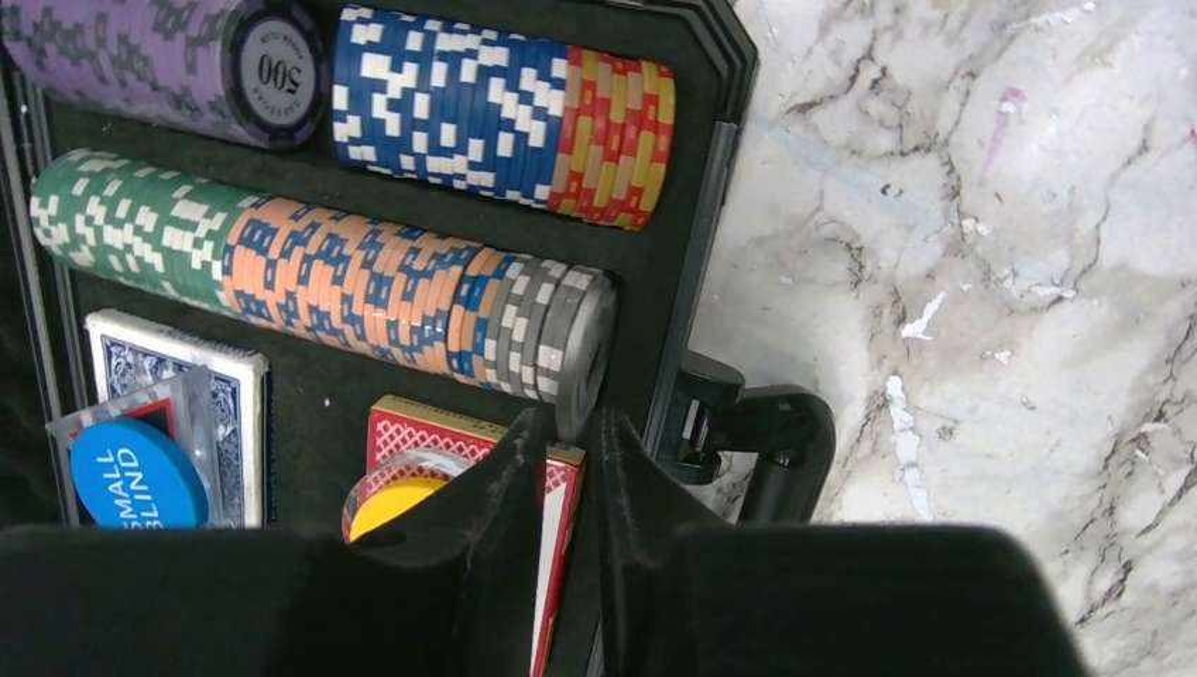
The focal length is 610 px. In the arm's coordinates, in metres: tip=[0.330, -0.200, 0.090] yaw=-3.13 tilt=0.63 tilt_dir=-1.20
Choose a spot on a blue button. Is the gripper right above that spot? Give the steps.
Blue button: at (139, 487)
Going straight down, the gripper lands at: (586, 406)
Gap right in the picture ~ -0.145 m
Gap up in the picture ~ -0.038 m
Picture right, in the arm's axes = (cos(yaw), sin(yaw)) = (cos(-3.13), sin(-3.13)) = (-1.000, -0.012)
Picture up, in the arm's axes = (-sin(yaw), cos(yaw)) = (0.012, -1.000)
Move = gap right * picture right + gap up * picture up = -0.145 * (-1.000, -0.012) + (-0.038) * (0.012, -1.000) = (0.145, 0.040) m
Goal = tip + move = (0.330, -0.200) + (0.145, 0.040) = (0.475, -0.160) m
Distance to move = sqrt(0.145**2 + 0.040**2) = 0.150 m
Lined up (within 0.02 m)? 0.150 >= 0.02, so no
